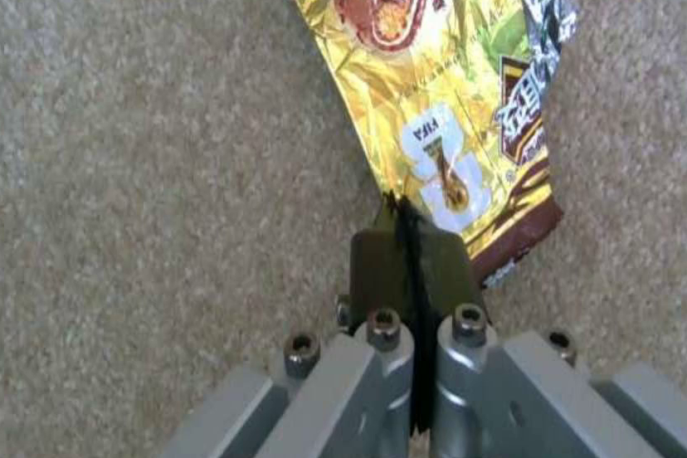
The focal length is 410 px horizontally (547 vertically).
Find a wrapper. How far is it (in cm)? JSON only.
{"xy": [429, 80], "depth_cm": 13.0}
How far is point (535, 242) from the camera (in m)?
0.13
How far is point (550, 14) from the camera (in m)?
0.13
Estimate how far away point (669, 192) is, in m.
0.15
